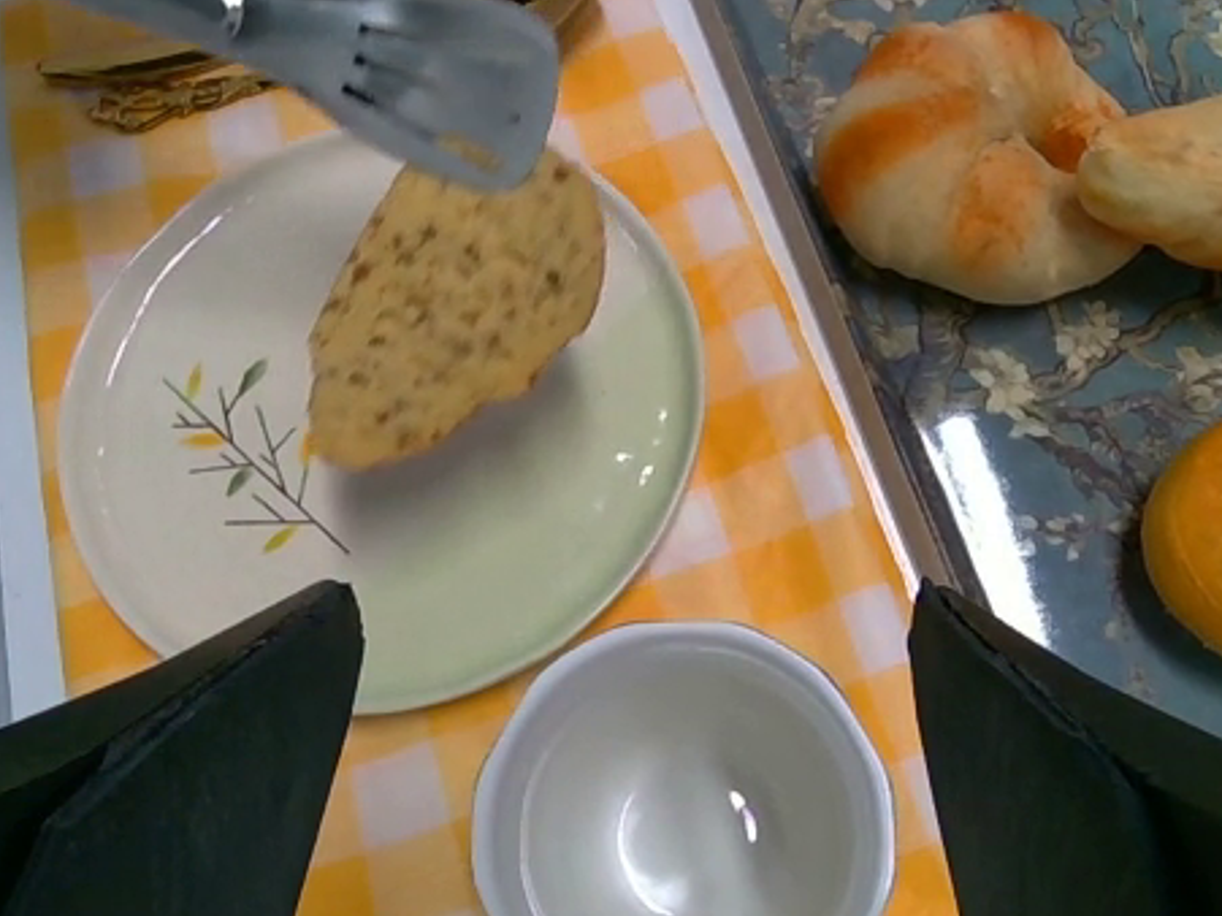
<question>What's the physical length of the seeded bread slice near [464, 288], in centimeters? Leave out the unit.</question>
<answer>10.2</answer>
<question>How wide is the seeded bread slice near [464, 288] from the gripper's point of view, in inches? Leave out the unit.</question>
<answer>2.5</answer>
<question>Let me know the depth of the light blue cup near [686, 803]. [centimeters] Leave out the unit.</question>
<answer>24.8</answer>
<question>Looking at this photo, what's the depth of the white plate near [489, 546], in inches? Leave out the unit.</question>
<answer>13.0</answer>
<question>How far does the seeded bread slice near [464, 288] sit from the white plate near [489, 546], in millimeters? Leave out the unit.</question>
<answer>81</answer>
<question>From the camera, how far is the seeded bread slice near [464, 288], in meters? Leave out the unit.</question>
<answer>0.296</answer>
